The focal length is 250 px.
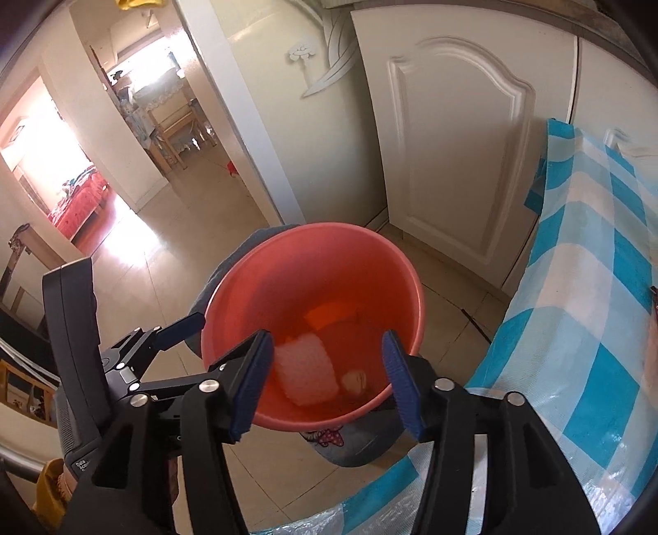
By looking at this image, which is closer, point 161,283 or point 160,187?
point 161,283

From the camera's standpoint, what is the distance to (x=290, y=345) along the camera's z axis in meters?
0.383

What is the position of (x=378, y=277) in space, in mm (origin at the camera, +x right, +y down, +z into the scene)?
(56, 6, 292)

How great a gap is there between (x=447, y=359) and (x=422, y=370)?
62.5 cm

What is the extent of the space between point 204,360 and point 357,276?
0.210m

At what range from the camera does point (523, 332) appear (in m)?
0.108

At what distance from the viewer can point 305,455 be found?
56.2cm

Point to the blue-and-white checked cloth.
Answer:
[575, 328]

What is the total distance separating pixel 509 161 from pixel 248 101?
470 millimetres

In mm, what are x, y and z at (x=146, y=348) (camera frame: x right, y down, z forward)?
(-141, 58, 150)

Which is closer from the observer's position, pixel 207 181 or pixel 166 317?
pixel 166 317

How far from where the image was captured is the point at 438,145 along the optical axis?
432mm

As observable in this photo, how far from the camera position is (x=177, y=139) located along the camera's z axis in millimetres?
1847

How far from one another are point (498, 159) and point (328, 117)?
15.35 inches

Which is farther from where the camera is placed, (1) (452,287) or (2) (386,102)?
(1) (452,287)

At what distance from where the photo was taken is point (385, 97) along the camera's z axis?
1.400 ft

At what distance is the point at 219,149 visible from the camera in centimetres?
190.8

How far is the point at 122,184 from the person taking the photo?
1.572m
